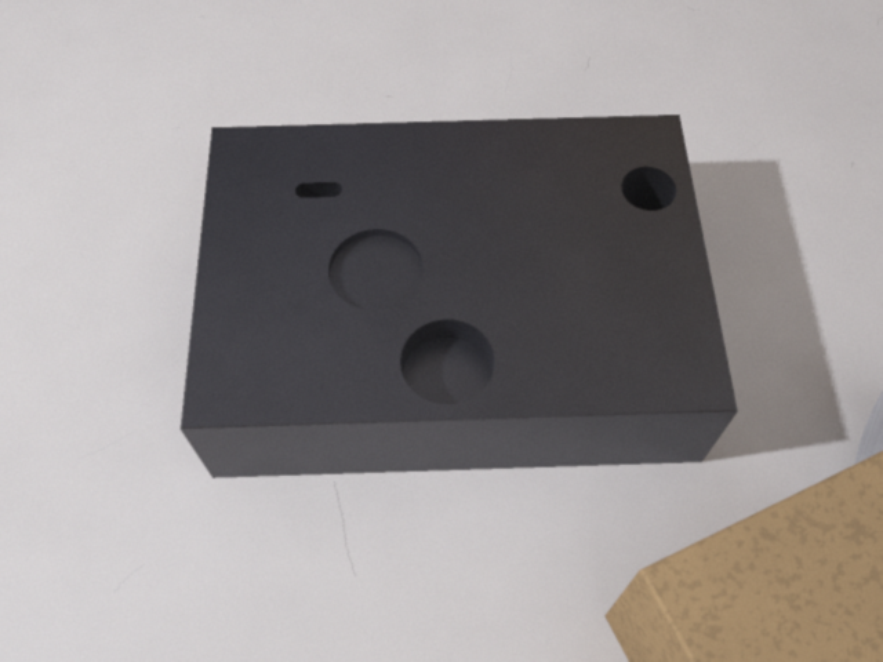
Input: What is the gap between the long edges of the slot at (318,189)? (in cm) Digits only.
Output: 0.6
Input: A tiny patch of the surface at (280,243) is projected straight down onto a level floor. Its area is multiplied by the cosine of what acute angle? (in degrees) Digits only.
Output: 0
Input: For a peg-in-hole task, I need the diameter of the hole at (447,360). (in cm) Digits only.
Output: 2.9
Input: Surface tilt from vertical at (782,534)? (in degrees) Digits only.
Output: 90
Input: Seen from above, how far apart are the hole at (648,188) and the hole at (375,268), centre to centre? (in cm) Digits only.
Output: 9.7
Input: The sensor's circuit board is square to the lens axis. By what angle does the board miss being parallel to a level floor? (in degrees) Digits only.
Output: 28
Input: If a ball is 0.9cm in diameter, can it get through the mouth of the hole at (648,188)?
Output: Yes.
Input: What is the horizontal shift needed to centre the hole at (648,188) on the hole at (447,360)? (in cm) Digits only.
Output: 9.4
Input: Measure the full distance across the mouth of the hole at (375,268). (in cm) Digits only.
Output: 3.1
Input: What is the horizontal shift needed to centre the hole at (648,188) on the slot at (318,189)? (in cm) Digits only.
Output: 11.2
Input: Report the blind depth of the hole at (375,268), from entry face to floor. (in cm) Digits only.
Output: 0.4
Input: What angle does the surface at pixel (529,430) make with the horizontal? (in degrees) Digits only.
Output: 90
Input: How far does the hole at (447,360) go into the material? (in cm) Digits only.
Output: 1.3
